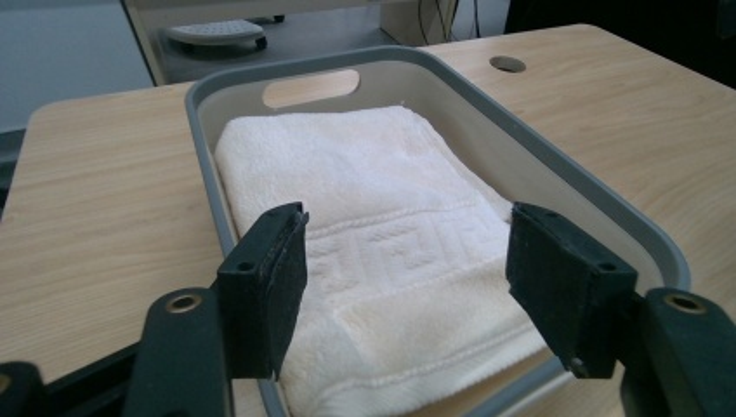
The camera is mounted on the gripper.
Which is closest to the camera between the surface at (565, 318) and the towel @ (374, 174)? The surface at (565, 318).
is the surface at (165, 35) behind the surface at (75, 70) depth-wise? Yes.
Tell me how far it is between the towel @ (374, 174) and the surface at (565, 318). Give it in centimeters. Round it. Roughly 18 centimeters.
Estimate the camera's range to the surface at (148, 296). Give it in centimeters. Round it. Roughly 24 centimeters.
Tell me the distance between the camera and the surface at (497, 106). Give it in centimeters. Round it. Roughly 26 centimeters.
